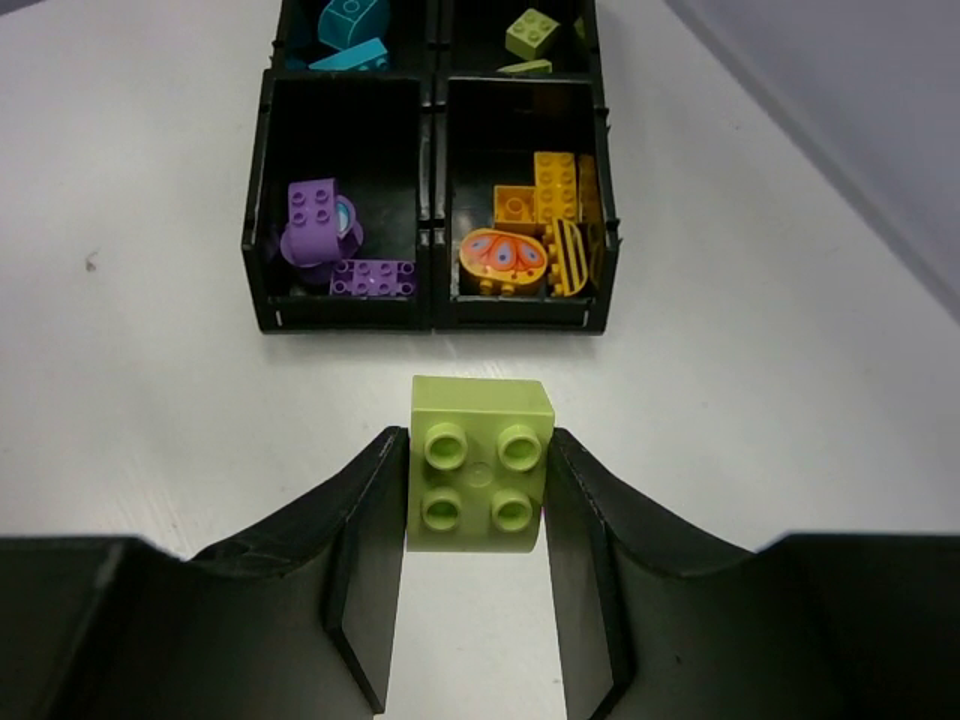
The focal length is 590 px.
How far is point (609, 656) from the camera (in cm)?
6.9
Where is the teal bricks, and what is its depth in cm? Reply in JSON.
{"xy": [342, 27], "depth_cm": 48.2}
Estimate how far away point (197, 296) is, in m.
0.443
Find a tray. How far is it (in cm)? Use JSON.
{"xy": [435, 318], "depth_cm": 40.2}
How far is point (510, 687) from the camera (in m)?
0.362
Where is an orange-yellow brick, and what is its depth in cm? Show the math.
Position in the image: (548, 195)
Edge pixels: (534, 188), (576, 188)
Size in pixels = 576 - 534 = 42 px
True size ≈ 3.2 cm
Depth = focal length * true size / size in pixels = 590 * 3.2 / 42 = 45.0 cm
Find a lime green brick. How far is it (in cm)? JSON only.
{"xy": [480, 465], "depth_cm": 13.4}
